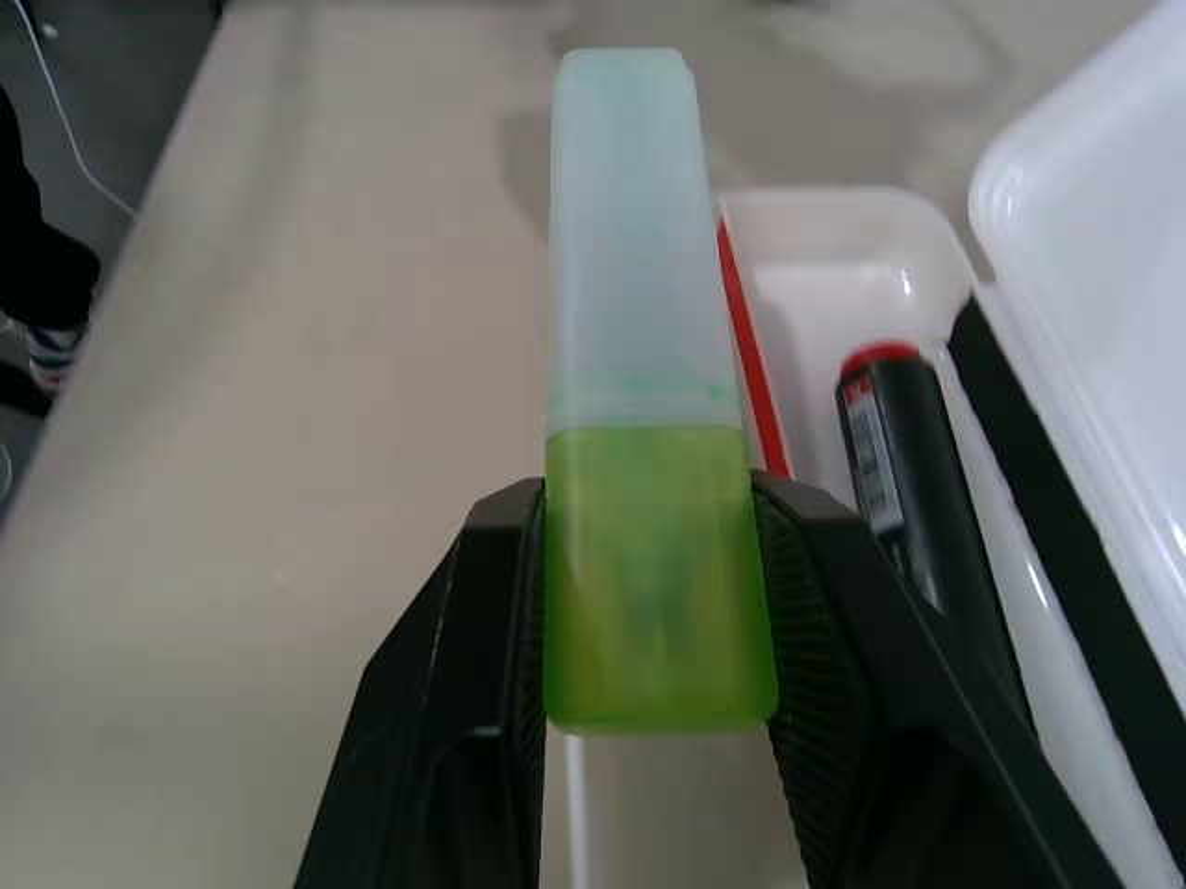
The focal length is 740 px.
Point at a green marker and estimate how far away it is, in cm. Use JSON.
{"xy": [656, 628], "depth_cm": 8.1}
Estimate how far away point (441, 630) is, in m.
0.066
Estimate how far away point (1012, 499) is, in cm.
15.2
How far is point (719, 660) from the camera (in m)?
0.079
